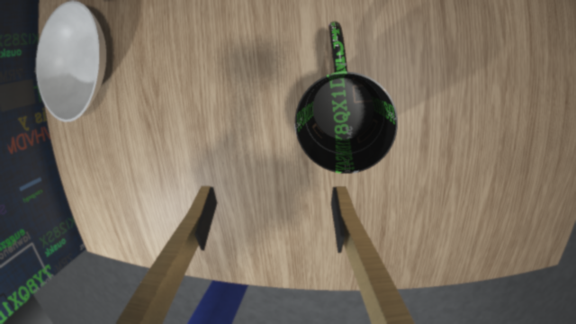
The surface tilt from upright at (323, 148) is 4°.
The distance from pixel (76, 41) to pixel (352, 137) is 40 centimetres.
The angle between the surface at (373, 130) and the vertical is 5°.
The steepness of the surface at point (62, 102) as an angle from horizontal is 54°.
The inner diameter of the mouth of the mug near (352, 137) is 7 centimetres.
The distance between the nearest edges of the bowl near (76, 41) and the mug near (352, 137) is 23 centimetres.
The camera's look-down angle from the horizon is 69°.
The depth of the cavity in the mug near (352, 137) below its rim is 8 centimetres.
